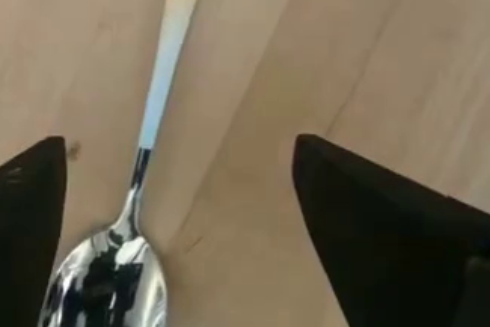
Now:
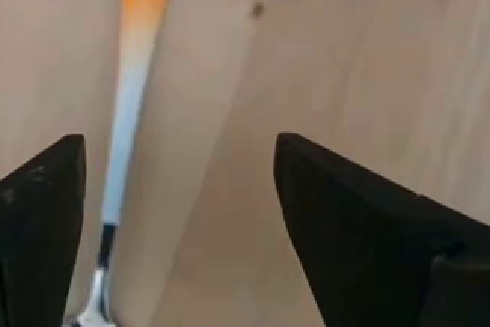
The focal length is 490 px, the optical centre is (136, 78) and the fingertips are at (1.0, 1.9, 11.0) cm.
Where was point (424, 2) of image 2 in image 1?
out of view
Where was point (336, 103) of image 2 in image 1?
[364, 62]
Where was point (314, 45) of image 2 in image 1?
[353, 4]
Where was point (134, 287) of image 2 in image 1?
[162, 203]
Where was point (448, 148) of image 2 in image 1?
[465, 112]
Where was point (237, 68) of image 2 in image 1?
[277, 20]
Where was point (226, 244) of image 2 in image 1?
[249, 179]
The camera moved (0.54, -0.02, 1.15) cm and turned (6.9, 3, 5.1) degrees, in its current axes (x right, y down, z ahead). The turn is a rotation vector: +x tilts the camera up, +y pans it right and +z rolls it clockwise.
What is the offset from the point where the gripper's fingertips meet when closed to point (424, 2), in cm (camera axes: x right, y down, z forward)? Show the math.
Same point in image 1: out of view, so can't triangulate
Estimated depth ~ 14.0 cm
Right of the camera = (x - centre x) * depth / focal length = (424 - 136) * 14.0 / 490 = 8.2 cm
Down from the camera = (y - centre y) * depth / focal length = (2 - 78) * 14.0 / 490 = -2.2 cm
Offset = (right, down, depth) - fingertips = (8.2, -2.2, 14.0) - (1.0, 1.9, 11.0) = (7.2, -4.1, 3.0) cm
Between the fingers? no
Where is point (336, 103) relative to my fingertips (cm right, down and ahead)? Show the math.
Same point in image 1: (364, 62)
Lens distortion: small
Corrected for the turn = (364, 62) rotated by (-6.9, -3, -5.1) degrees = (334, 102)
Disparity in x = 334 - 336 = -2 px, too small to triangulate
Estimated depth ~ 13.7 cm
Right of the camera = (x - centre x) * depth / focal length = (336 - 136) * 13.7 / 490 = 5.6 cm
Down from the camera = (y - centre y) * depth / focal length = (103 - 78) * 13.7 / 490 = 0.7 cm
Offset = (right, down, depth) - fingertips = (5.6, 0.7, 13.7) - (1.0, 1.9, 11.0) = (4.6, -1.2, 2.7) cm
Between the fingers? no
